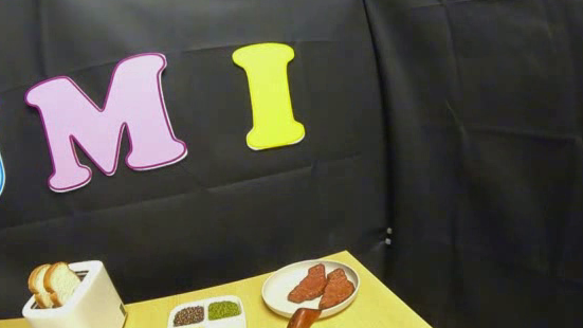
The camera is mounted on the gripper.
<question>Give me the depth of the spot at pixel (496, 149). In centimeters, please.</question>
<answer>That's 71.0 cm.</answer>
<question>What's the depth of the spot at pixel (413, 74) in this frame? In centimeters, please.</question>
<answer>That's 87.6 cm.</answer>
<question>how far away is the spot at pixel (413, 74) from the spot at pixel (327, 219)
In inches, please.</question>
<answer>Looks like 20.8 in.</answer>
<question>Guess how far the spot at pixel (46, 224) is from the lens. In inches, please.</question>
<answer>Estimated at 26.2 in.</answer>
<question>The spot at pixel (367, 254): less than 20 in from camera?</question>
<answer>No.</answer>
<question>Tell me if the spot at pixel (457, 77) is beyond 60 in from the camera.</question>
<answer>No.</answer>
